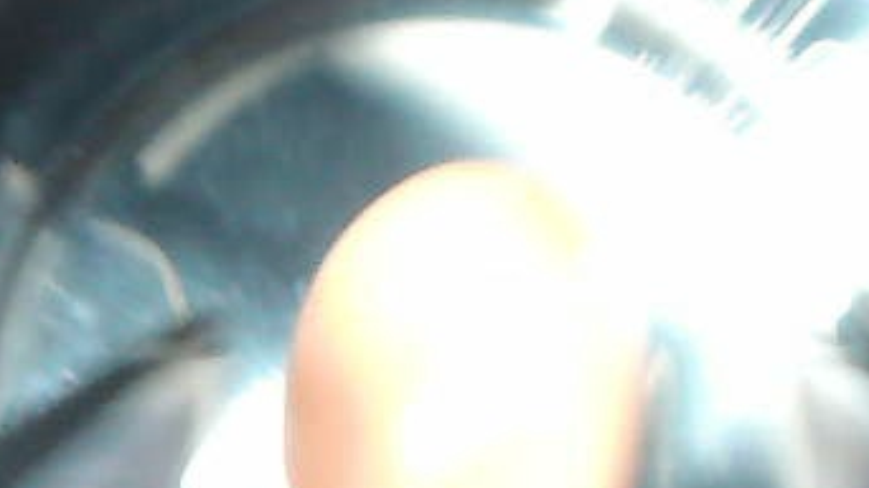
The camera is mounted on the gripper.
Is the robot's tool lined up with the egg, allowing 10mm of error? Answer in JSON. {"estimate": false}
